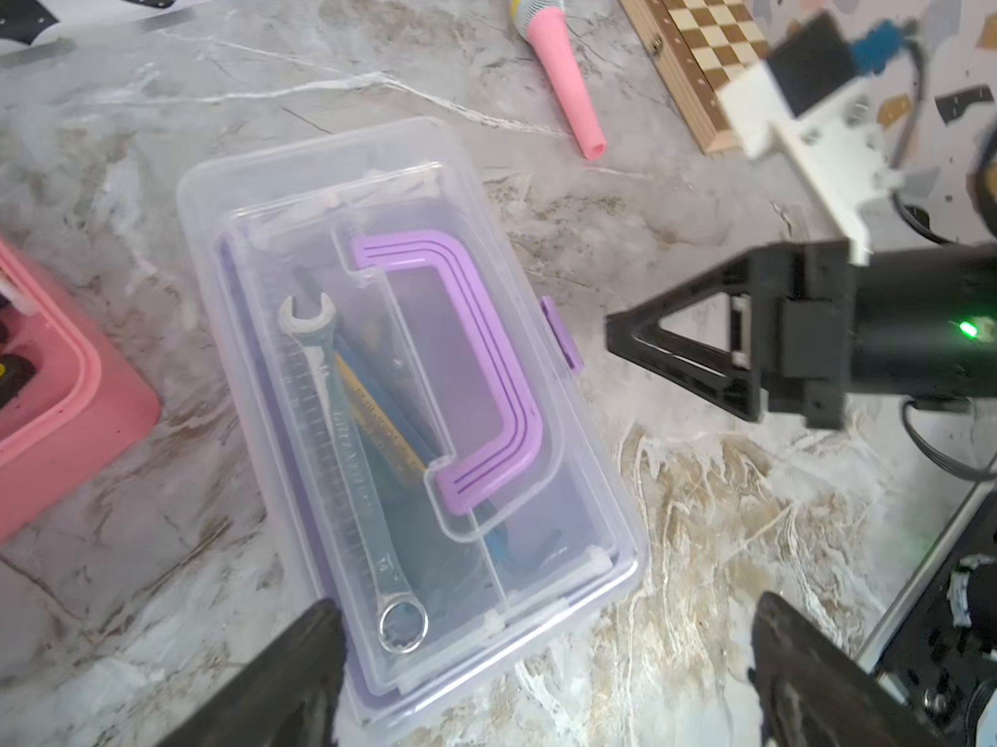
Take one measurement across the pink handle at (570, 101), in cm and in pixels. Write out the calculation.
Physical span ≈ 13.6 cm
Opposite edges: (540, 10), (589, 159)
Span in pixels = √((589 − 540)² + (159 − 10)²) = 157 px
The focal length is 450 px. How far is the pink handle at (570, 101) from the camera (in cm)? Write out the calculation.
Depth = focal length × physical span / span in pixels = 450 × 13.6 / 157 = 39.0 cm
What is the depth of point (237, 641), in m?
0.257
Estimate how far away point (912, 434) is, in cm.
38.4
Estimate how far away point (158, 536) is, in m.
0.265
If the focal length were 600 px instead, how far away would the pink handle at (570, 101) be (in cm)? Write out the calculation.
Depth = focal length × physical span / span in pixels = 600 × 13.6 / 157 = 52.0 cm
